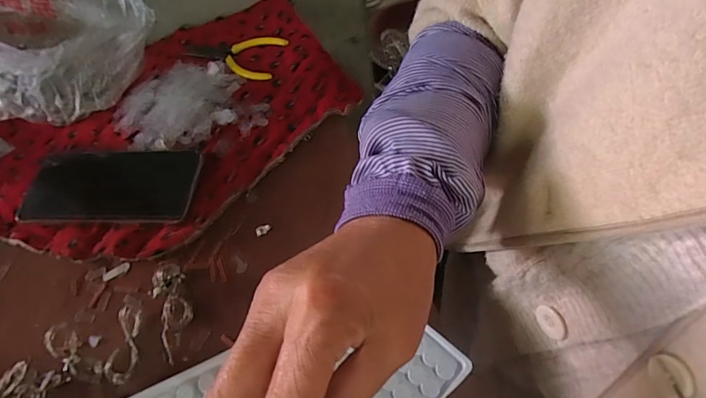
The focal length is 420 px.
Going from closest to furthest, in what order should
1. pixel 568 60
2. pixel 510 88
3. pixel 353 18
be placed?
pixel 568 60
pixel 510 88
pixel 353 18

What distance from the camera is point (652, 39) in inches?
7.31

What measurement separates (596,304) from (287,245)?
23.4cm

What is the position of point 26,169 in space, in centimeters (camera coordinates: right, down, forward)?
(-33.8, -3.0, 43.1)

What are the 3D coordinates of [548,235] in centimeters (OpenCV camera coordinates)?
(11.6, 2.2, 24.6)

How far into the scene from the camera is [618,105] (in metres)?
0.202

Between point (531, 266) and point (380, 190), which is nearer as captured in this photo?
point (380, 190)

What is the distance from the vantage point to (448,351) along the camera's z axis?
29.7cm

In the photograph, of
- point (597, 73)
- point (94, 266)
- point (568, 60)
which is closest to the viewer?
point (597, 73)

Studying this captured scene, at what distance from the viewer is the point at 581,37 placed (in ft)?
0.752

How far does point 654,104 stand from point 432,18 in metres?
0.190

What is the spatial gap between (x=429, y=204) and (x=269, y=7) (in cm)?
40.2

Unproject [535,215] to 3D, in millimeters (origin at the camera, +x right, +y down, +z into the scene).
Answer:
(113, 10, 257)

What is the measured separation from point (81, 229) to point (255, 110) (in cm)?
19.5

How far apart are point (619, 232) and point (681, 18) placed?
0.327ft

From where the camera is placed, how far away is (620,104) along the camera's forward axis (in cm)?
20.1

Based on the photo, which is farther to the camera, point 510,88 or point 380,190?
point 510,88

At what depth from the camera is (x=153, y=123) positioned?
43.0cm

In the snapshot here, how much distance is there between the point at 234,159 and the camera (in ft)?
1.306

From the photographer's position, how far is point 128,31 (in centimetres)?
42.7

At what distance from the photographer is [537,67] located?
254 mm

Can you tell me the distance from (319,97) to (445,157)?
0.218 meters
